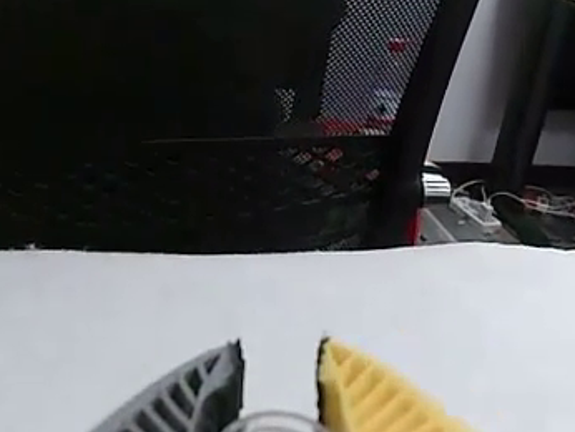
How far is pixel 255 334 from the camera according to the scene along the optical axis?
0.319m

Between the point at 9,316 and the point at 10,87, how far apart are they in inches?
11.26

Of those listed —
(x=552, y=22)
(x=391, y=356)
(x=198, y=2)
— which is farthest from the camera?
(x=552, y=22)

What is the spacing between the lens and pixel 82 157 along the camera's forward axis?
58.3 cm

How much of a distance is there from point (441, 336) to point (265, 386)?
0.092m

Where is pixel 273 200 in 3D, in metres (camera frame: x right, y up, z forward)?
(-0.012, 0.014, 0.641)

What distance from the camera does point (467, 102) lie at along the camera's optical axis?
1.957m

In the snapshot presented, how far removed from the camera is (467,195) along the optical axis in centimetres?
200.2

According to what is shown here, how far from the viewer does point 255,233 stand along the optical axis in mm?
649

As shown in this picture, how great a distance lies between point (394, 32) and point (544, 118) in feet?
4.750

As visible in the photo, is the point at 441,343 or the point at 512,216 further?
the point at 512,216

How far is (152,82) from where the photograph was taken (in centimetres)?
56.6

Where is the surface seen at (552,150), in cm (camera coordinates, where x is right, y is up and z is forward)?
(72.6, 18.0, 202.4)

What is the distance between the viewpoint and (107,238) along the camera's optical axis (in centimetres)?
61.7

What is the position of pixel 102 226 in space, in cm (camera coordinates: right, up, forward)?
(-15.0, -0.9, 61.2)

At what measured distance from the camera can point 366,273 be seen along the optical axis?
0.374 metres

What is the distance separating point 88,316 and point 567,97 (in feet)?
5.919

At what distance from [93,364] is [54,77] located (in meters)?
0.317

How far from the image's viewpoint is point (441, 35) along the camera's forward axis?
0.590 metres

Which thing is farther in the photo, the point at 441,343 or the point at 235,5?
the point at 235,5

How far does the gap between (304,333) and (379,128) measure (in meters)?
0.340

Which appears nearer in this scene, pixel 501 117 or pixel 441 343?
pixel 441 343

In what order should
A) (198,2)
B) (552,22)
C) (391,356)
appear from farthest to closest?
(552,22)
(198,2)
(391,356)
